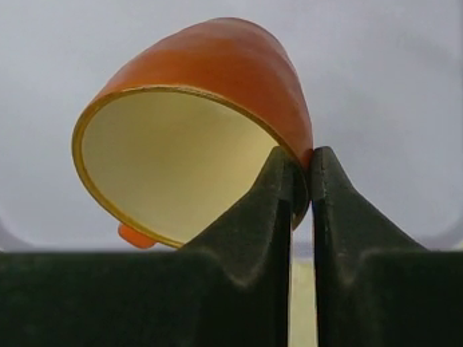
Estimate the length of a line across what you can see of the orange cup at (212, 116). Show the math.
True size ≈ 6.8 cm
Endpoints: (90, 192), (293, 67)
Size in pixels = √((293 - 90)² + (192 - 67)²) = 238 px
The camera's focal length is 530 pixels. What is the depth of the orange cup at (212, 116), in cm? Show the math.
Distance = focal length · true size / size in pixels = 530 · 6.8 / 238 = 15.1 cm
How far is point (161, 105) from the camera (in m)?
0.158
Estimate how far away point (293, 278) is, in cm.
9.5
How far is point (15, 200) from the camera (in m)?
0.333
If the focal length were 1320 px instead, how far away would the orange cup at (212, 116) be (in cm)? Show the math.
Distance = focal length · true size / size in pixels = 1320 · 6.8 / 238 = 37.7 cm
